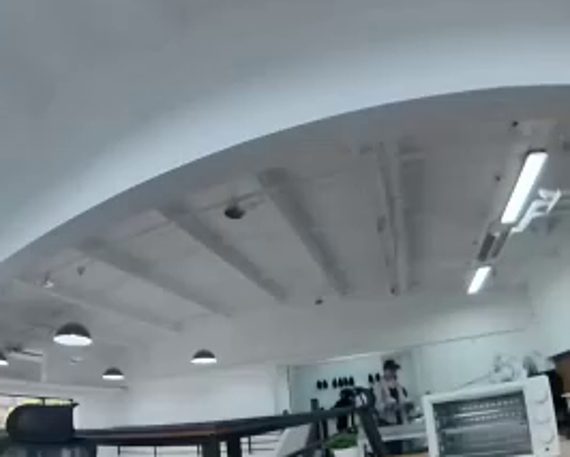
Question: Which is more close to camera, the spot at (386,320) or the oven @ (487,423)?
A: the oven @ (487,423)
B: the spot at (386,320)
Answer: A

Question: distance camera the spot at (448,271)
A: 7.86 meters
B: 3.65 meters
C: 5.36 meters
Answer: C

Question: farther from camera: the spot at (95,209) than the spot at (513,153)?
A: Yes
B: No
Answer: B

